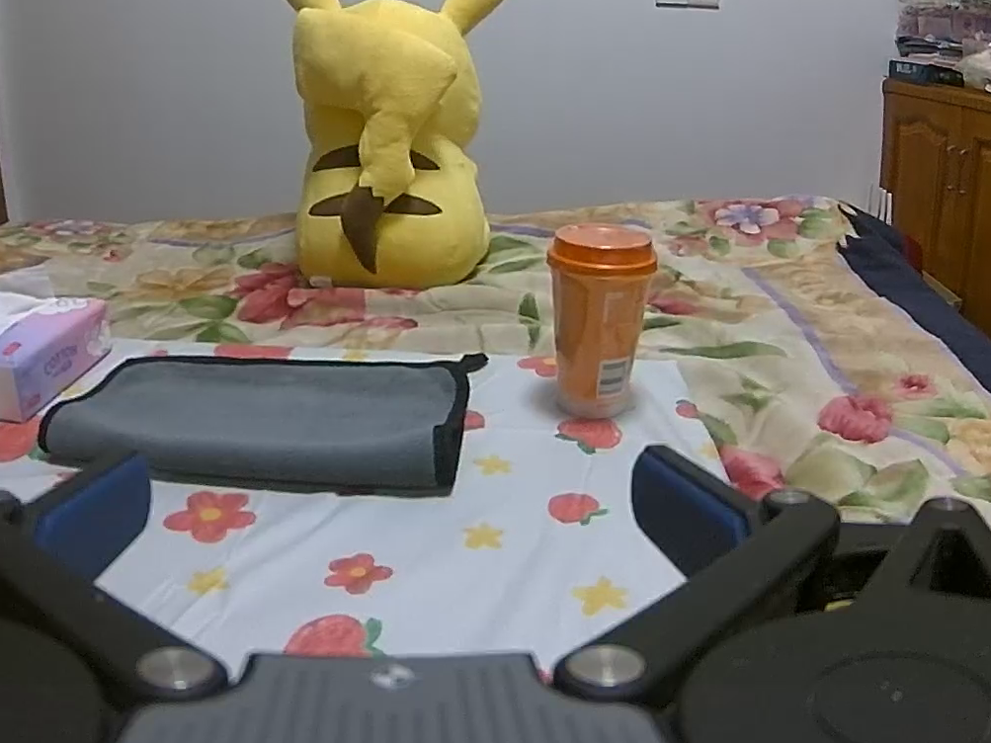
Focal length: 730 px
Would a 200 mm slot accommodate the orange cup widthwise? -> Yes
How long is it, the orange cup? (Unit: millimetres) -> 145
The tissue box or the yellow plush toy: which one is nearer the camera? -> tissue box
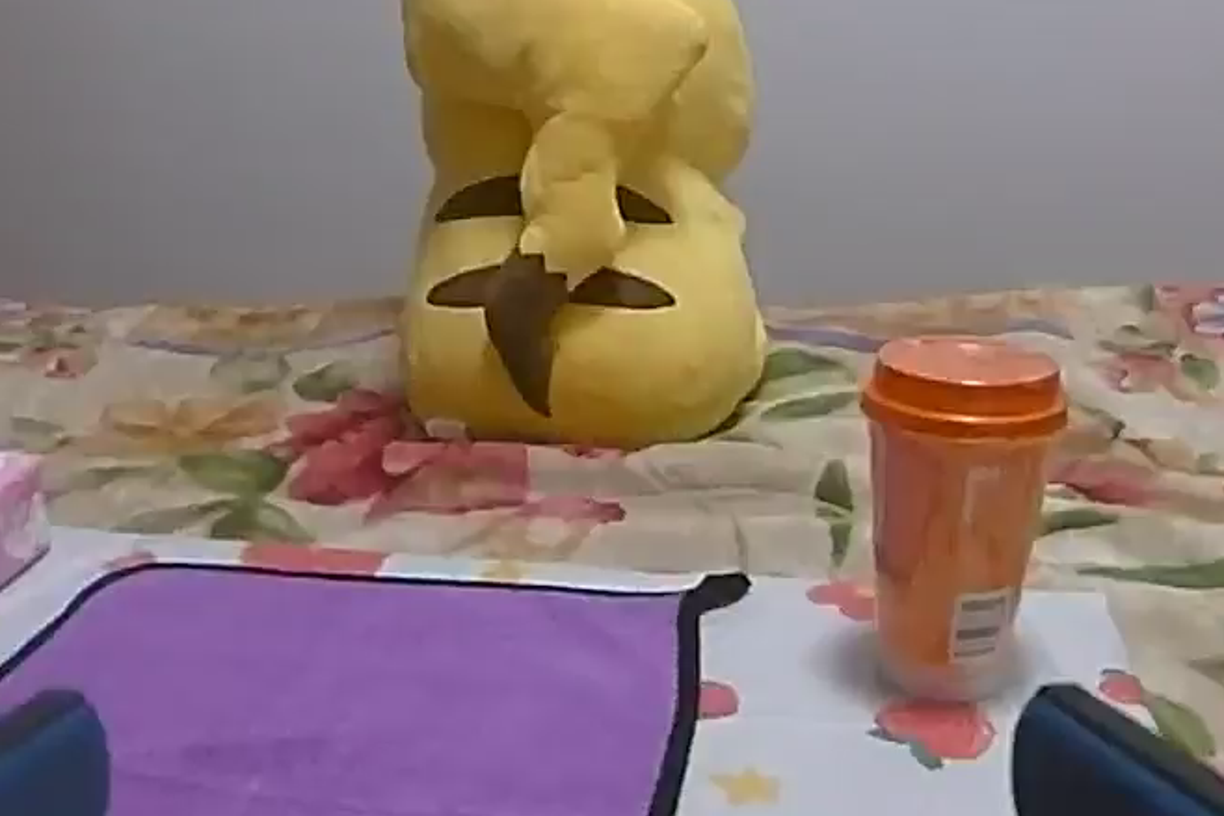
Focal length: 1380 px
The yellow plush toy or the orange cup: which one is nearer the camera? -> orange cup
